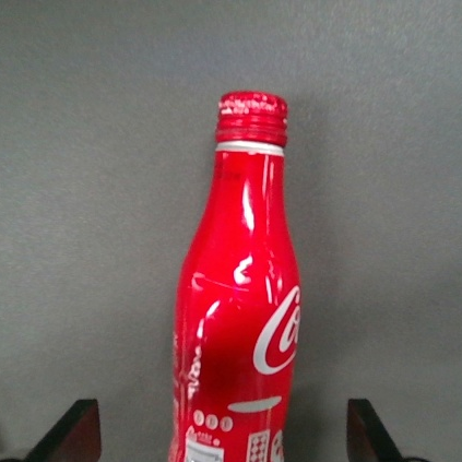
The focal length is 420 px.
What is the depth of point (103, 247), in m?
0.20
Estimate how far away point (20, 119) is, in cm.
19.8
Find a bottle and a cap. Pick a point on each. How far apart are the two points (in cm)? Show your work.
Bottle: at (238, 294), depth ≈ 15.1 cm
Cap: at (251, 115), depth ≈ 15.5 cm
Gap in the image plane ≈ 6.6 cm
Depth gap = 15.5 − 15.1 = 0.4 cm
Distance = √(gap in the image plane² + depth gap²) = √(6.6² + 0.4²) = 6.6 cm
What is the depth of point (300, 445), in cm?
21.5
